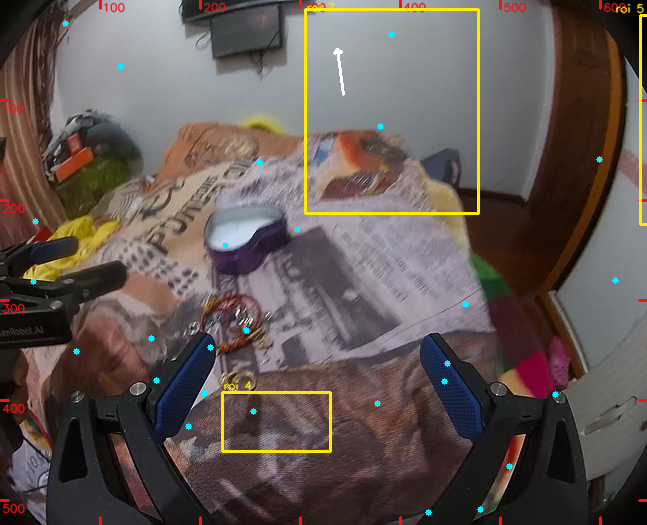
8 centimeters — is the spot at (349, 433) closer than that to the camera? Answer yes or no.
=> no
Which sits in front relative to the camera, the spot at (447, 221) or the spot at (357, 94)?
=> the spot at (447, 221)
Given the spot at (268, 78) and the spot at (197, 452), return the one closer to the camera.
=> the spot at (197, 452)
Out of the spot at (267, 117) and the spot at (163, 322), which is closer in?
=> the spot at (163, 322)
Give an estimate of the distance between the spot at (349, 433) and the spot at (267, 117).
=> 152.6 centimeters
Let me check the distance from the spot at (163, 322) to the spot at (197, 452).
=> 12.5 centimeters
